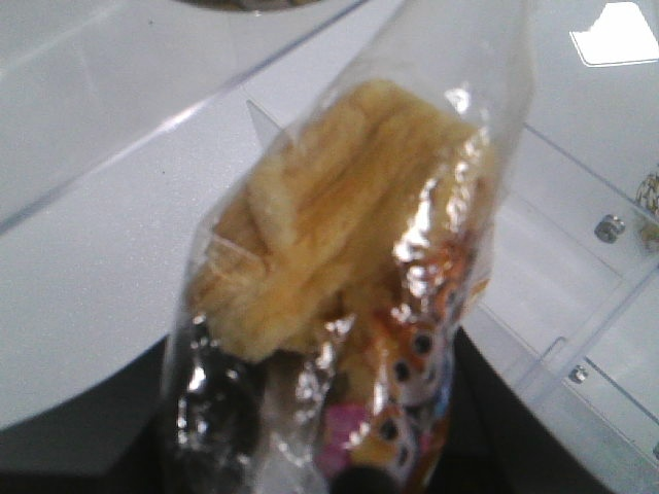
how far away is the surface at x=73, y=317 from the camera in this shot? About 270 millimeters from the camera.
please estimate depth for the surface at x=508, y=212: It's about 298 millimeters away.
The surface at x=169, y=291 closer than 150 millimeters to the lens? Nope.
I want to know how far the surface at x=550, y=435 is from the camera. 76 millimeters from the camera.
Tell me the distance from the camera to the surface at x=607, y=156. About 317 millimeters.
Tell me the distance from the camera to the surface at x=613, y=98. It's 339 millimeters away.
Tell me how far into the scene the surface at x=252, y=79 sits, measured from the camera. That's 351 millimeters.
